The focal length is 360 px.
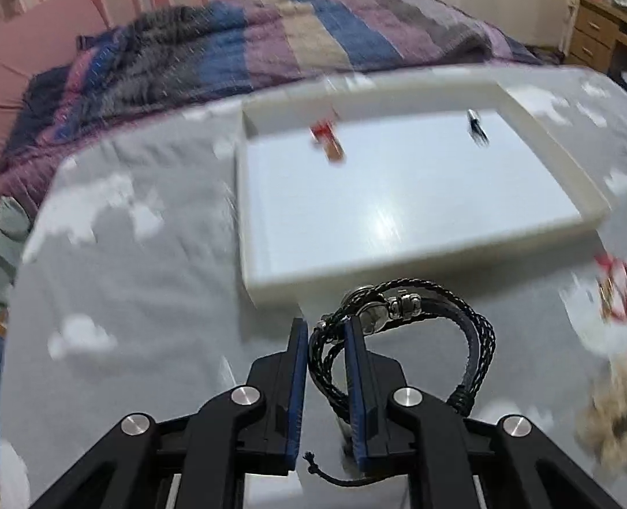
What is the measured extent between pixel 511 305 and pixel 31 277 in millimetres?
462

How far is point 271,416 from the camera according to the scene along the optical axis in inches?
2.89

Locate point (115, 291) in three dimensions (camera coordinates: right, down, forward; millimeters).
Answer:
(-175, 34, 281)

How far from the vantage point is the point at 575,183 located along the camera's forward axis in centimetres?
29.3

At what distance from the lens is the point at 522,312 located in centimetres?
23.8

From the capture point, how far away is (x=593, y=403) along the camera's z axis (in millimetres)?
182

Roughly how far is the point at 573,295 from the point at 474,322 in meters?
0.185

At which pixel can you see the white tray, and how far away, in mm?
(441, 261), 250 mm

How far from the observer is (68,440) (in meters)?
0.200

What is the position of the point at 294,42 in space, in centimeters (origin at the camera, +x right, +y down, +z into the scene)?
(-7.2, -75.5, 112.0)

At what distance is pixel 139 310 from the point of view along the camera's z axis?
0.880ft

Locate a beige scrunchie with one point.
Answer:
[623, 416]

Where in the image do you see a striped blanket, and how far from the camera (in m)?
(268, 36), 1.209 m

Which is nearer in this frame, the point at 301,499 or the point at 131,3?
the point at 301,499

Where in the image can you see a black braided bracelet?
(470, 336)

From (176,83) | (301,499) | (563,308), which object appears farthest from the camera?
(176,83)

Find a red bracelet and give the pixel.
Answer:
(620, 289)

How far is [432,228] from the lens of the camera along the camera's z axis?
295 mm

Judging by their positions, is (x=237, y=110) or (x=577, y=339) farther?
(x=237, y=110)

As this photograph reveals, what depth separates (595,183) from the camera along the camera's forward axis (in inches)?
12.36

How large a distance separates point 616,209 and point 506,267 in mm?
188

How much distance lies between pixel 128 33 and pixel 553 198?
1.921 meters
